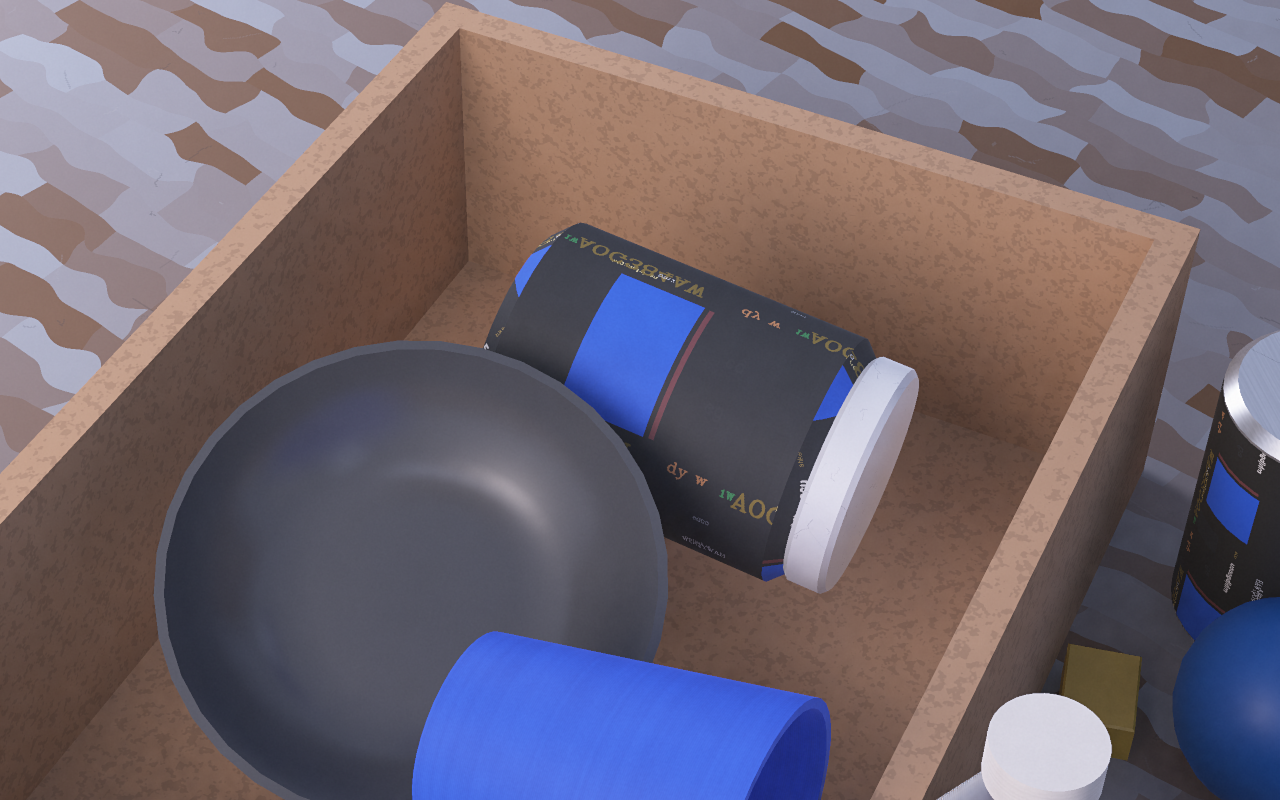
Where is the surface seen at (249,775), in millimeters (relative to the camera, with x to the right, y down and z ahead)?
(-113, 109, 696)

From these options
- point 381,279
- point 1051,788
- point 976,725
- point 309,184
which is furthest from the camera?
point 381,279

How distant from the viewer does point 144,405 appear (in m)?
0.787

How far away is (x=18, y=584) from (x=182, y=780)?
0.098 metres

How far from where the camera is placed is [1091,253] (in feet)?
2.795

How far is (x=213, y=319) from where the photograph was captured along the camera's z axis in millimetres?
812

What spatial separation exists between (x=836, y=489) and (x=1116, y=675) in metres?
0.146

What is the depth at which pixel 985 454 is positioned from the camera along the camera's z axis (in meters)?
0.924

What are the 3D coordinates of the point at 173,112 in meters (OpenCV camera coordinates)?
(-0.208, -0.128, 1.072)

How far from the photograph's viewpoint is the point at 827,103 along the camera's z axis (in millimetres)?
1086

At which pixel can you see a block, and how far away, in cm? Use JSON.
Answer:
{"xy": [1105, 690], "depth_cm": 82.3}

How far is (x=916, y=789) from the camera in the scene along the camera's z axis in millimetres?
664

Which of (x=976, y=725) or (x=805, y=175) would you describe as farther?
(x=805, y=175)

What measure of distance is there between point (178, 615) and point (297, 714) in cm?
4.8

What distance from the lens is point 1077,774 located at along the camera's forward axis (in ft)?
1.898

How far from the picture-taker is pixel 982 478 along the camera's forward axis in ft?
3.000

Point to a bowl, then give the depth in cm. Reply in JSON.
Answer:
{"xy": [392, 555], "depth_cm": 75.7}

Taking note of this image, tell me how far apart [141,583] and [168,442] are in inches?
2.05

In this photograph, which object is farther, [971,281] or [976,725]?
[971,281]
